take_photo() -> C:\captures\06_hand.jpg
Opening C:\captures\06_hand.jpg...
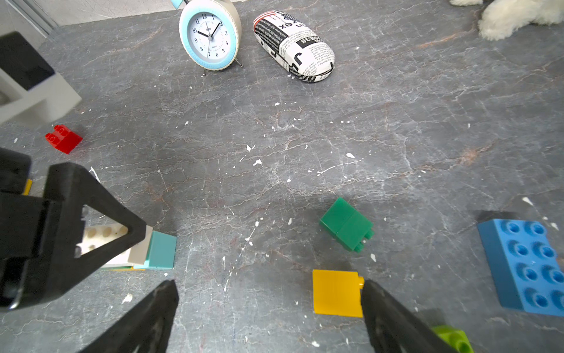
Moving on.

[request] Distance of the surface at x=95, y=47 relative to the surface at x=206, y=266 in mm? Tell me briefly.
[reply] About 517 mm.
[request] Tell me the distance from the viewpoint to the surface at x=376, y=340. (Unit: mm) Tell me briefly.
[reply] 83 mm or so.
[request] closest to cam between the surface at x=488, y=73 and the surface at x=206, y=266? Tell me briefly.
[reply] It's the surface at x=206, y=266.
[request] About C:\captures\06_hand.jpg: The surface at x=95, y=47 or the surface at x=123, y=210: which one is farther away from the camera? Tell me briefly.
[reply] The surface at x=95, y=47 is the farther one.
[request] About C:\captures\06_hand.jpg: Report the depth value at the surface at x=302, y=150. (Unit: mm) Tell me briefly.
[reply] Roughly 246 mm from the viewpoint.
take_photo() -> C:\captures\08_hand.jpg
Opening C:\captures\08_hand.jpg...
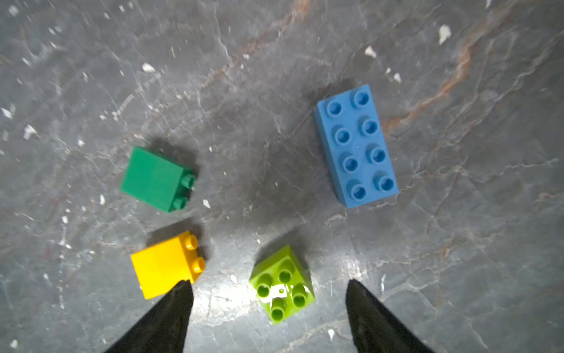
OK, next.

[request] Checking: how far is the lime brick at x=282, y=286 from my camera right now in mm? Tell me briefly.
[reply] Roughly 125 mm.
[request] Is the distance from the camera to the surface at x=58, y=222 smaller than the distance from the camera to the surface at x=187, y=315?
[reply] no
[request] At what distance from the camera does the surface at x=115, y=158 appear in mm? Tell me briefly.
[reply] The surface at x=115, y=158 sits about 154 mm away.
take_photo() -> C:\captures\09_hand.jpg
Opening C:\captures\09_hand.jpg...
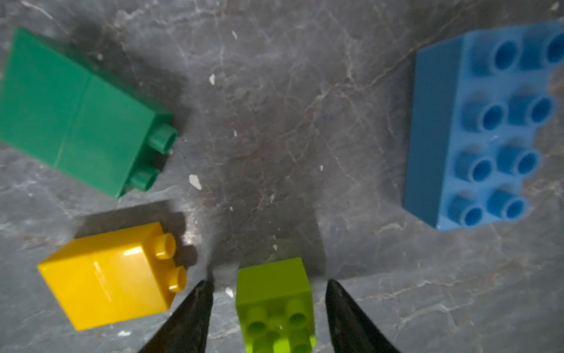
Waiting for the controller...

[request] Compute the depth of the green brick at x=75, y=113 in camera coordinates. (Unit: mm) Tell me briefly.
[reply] Looks like 59 mm.
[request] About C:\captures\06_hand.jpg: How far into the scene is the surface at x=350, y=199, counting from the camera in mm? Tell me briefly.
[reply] 213 mm.
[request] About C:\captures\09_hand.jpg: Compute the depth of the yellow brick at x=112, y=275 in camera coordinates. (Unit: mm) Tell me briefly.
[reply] That's 75 mm.
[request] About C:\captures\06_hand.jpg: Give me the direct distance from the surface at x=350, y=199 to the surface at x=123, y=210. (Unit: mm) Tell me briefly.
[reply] It's about 207 mm.
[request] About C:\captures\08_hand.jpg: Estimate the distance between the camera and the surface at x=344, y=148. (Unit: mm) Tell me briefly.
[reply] Around 119 mm.
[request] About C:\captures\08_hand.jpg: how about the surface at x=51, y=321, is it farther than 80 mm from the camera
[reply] yes
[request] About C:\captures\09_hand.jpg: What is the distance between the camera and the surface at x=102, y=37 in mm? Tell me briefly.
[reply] I'd say 66 mm.
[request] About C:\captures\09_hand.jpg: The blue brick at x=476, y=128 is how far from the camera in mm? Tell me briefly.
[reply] 62 mm.
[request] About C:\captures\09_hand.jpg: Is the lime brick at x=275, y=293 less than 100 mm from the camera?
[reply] yes
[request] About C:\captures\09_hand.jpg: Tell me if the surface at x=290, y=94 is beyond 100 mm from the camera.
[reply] no
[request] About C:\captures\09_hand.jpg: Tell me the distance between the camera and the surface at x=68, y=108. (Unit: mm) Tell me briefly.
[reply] 58 mm or so.
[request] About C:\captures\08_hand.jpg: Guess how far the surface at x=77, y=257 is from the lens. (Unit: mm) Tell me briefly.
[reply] The depth is 160 mm.
